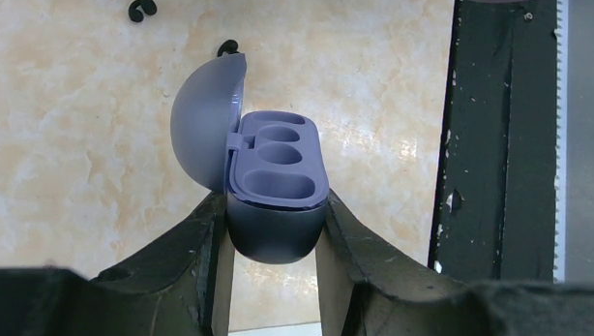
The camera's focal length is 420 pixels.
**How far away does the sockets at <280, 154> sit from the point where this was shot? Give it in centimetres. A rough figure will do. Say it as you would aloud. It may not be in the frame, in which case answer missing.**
twelve centimetres

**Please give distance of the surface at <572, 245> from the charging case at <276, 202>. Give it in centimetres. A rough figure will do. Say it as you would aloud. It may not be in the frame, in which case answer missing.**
forty-two centimetres

